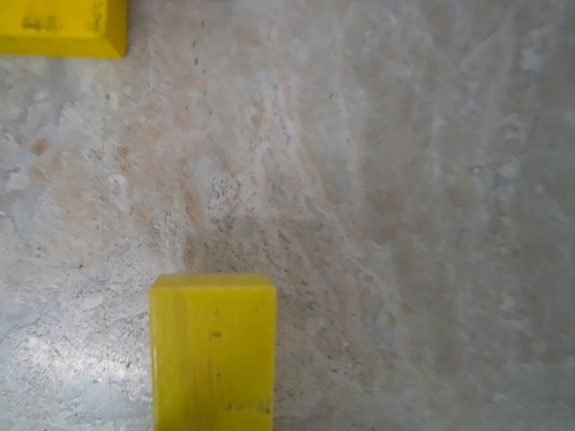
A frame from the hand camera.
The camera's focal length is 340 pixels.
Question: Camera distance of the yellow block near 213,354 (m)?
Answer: It's about 0.072 m away.

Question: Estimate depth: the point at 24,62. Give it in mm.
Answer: About 91 mm.

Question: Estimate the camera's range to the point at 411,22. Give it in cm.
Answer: Somewhere near 10.6 cm.

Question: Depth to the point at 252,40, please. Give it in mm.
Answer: It's about 101 mm away.

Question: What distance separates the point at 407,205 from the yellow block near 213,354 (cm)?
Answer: Straight line: 6.8 cm.

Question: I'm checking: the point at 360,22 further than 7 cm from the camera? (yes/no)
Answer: Yes

